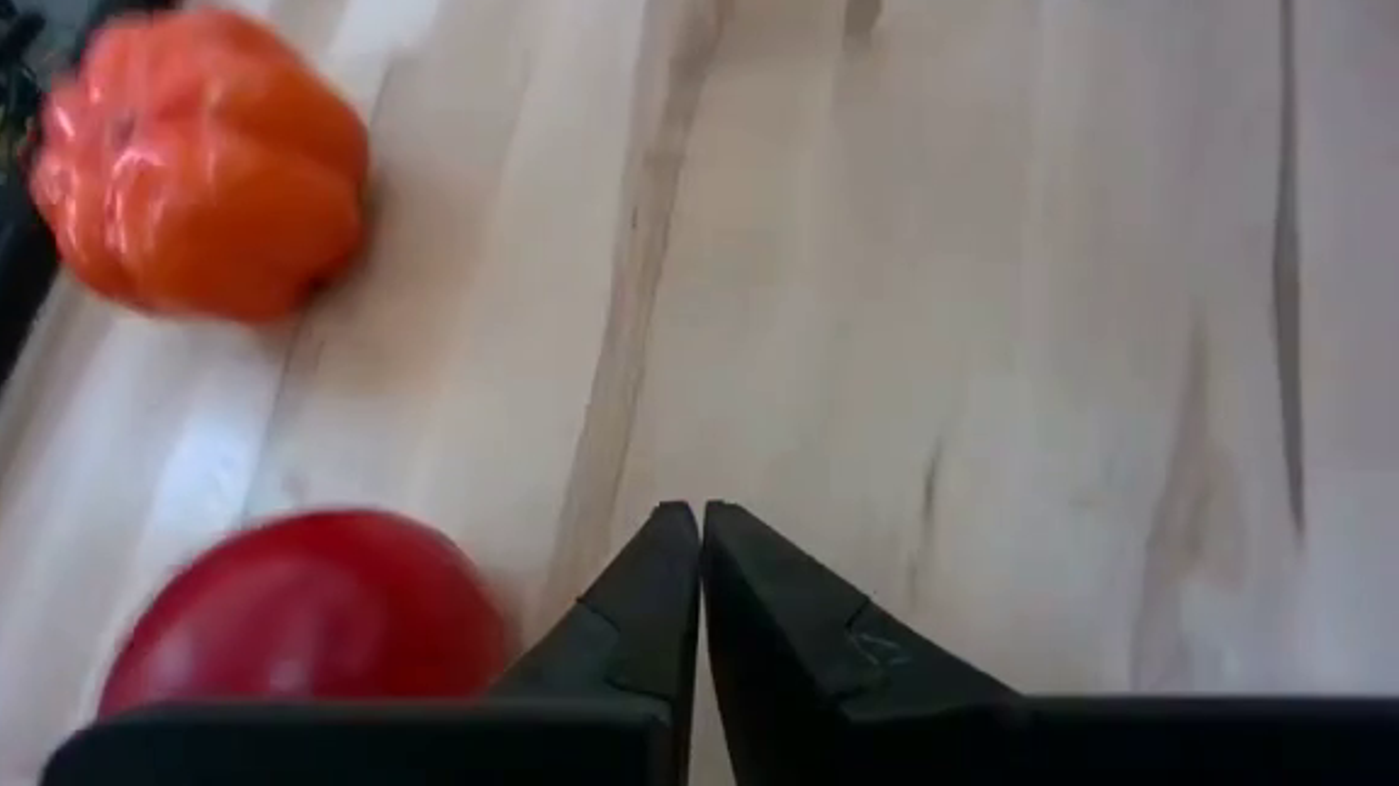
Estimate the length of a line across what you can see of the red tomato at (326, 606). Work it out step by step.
Real size: about 6.0 cm
Edge pixels: (142, 617), (489, 598)
Size in the image = sqrt((489 - 142)^2 + (617 - 598)^2) = 348 px
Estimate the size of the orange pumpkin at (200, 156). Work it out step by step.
Real size: about 7.9 cm
Edge pixels: (186, 312), (214, 9)
Size in the image = sqrt((214 - 186)^2 + (312 - 9)^2) = 304 px
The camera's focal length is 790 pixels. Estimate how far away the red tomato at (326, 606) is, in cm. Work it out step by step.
Depth = focal length * real size / size in the image = 790 * 6.0 / 348 = 13.6 cm
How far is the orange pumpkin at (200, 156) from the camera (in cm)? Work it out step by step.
Depth = focal length * real size / size in the image = 790 * 7.9 / 304 = 20.5 cm
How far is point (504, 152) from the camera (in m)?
0.220
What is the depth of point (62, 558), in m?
0.232
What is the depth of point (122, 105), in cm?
19.3
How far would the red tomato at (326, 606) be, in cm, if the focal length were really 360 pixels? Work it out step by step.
Depth = focal length * real size / size in the image = 360 * 6.0 / 348 = 6.2 cm
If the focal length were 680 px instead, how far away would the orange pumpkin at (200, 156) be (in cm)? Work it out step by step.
Depth = focal length * real size / size in the image = 680 * 7.9 / 304 = 17.7 cm
